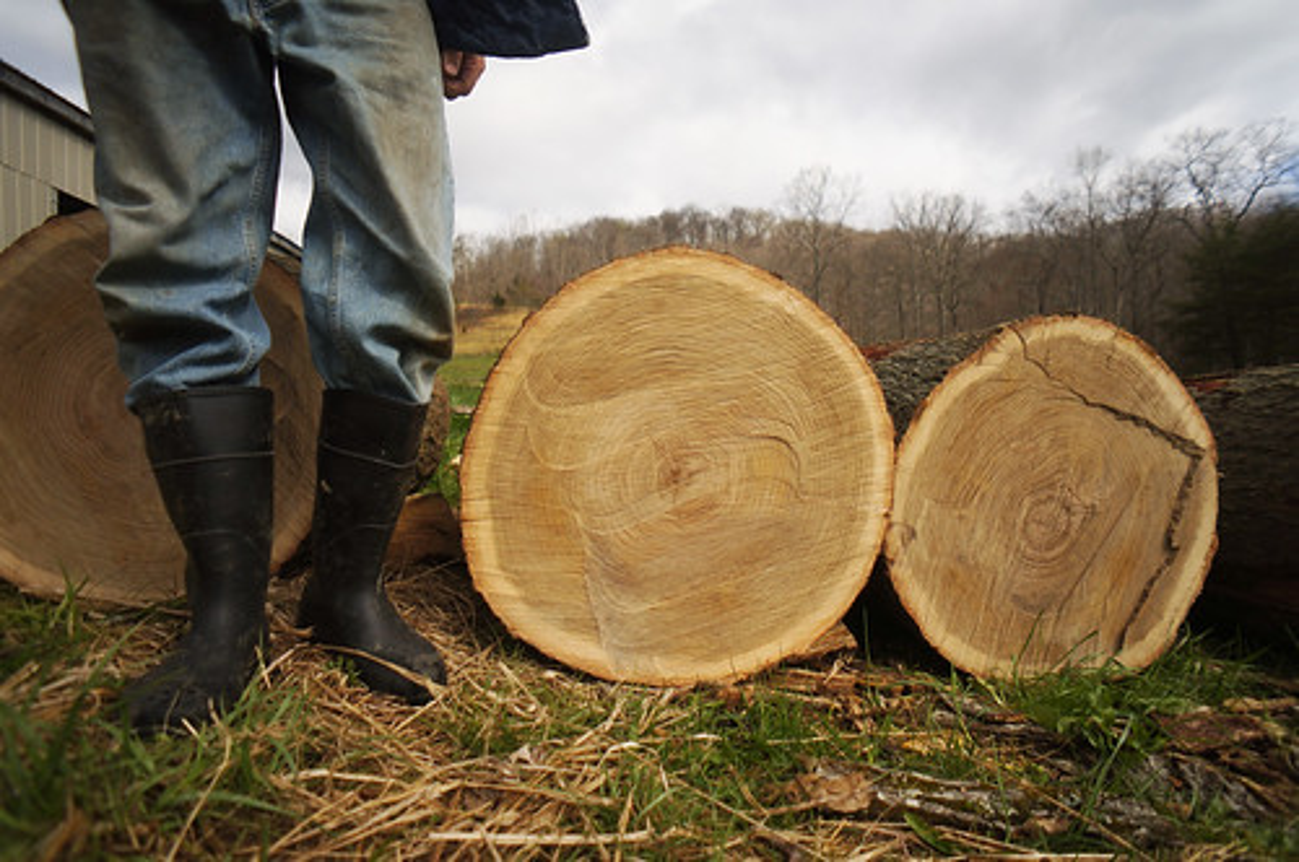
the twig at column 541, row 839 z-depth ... 76.8 cm
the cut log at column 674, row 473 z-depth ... 115.2 cm
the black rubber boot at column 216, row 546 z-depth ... 88.4 cm
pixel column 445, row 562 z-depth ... 145.1 cm
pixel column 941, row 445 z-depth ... 120.4 cm
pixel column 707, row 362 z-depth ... 114.5 cm
